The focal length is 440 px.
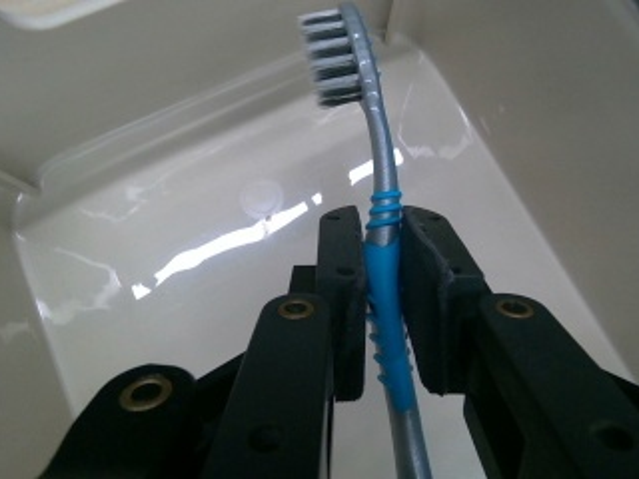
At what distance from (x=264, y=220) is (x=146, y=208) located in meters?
0.044

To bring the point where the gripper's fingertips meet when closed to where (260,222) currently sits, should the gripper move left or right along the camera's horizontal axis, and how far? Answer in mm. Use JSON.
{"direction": "left", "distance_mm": 39}

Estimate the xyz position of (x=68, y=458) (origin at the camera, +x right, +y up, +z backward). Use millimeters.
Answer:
(-28, -24, -50)

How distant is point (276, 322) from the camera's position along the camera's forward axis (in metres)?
0.070

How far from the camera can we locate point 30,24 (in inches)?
4.92

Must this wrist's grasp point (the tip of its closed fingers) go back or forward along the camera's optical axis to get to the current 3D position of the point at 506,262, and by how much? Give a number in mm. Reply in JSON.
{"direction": "forward", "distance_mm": 43}

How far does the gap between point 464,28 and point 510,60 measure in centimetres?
2.4

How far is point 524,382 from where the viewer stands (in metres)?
0.055

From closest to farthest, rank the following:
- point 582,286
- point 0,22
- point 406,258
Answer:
point 406,258 → point 0,22 → point 582,286

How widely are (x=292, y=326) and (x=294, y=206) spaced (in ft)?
0.316

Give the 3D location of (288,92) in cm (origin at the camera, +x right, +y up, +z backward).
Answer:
(-1.2, 5.8, -17.2)

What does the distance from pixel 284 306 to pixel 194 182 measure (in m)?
0.105

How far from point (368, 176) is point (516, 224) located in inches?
2.29

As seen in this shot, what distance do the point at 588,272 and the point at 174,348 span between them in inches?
5.67

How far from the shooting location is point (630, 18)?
93 millimetres

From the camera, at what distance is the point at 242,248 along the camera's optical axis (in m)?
0.159

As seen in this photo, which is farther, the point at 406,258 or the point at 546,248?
the point at 546,248

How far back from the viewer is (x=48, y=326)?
156 millimetres

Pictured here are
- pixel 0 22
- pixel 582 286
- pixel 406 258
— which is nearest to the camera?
pixel 406 258

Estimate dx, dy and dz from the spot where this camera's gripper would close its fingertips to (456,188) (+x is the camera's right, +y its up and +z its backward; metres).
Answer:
(0.034, 0.021, -0.051)

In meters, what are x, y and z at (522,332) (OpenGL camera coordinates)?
(0.031, -0.014, -0.065)

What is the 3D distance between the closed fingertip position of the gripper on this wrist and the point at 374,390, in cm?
5.8

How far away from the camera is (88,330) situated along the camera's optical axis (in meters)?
0.155

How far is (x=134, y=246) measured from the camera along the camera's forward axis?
161 mm

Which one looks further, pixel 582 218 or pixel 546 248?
pixel 546 248

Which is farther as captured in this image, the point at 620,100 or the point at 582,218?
the point at 582,218

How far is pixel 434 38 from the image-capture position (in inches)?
6.49
